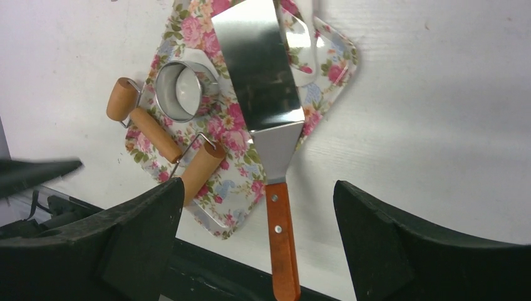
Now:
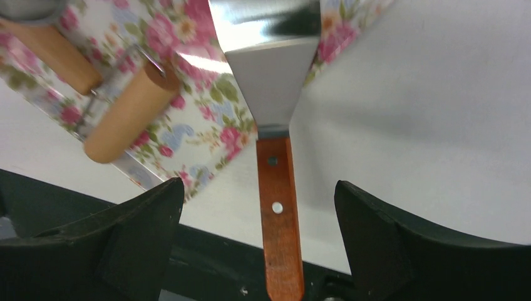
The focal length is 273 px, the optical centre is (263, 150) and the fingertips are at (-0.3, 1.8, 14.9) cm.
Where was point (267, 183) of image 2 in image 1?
[272, 212]
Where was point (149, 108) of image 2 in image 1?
[207, 169]
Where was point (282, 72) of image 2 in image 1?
[283, 142]
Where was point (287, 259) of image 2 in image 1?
[284, 267]
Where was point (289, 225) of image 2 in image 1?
[286, 241]
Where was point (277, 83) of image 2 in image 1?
[279, 149]
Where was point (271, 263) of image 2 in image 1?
[274, 270]
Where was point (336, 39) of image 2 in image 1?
[311, 121]
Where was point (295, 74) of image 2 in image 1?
[290, 142]
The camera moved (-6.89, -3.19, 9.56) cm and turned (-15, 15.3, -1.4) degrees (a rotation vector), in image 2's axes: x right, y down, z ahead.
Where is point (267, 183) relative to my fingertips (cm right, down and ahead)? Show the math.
Match in image 1: (272, 212)
Lens distortion: small
Without the rotation = (272, 212) rotated by (15, -15.3, 1.4) degrees = (198, 139)
Disparity in x = 198 - 267 = -69 px
Pixels from centre = 198 - 263 = -65 px
Depth = (focal length × move right - pixels from centre × move ahead) / disparity = (273 × (-6.89) - (-65) × 9.56) / (-69) = (-1880.97 - (-621.4)) / (-69) = -1259.57 / (-69) = 18.3 cm
Right of the camera = (x - centre x) × depth / focal length = (267 - 263) × 18.3 / 273 = 0.3 cm
Down from the camera = (y - centre y) × depth / focal length = (183 - 150) × 18.3 / 273 = 2.2 cm
From the fingertips = (right, down, depth) - fingertips = (0.3, 2.2, 18.3) - (-0.3, 1.8, 14.9) = (0.6, 0.4, 3.4) cm
Between the fingers? no
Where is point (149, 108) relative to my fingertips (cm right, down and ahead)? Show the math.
Match in image 1: (207, 169)
Lens distortion: small
Without the rotation = (207, 169) rotated by (15, -15.3, 1.4) degrees = (123, 92)
Disparity in x = 123 - 149 = -26 px
Pixels from centre = 123 - 263 = -140 px
Depth = (focal length × move right - pixels from centre × move ahead) / disparity = (273 × (-6.89) - (-140) × 9.56) / (-26) = (-1880.97 - (-1338.4)) / (-26) = -542.57 / (-26) = 20.9 cm
Right of the camera = (x - centre x) × depth / focal length = (149 - 263) × 20.9 / 273 = -8.7 cm
Down from the camera = (y - centre y) × depth / focal length = (108 - 150) × 20.9 / 273 = -3.2 cm
From the fingertips = (right, down, depth) - fingertips = (-8.7, -3.2, 20.9) - (-0.3, 1.8, 14.9) = (-8.4, -5.0, 6.0) cm
Between the fingers? no
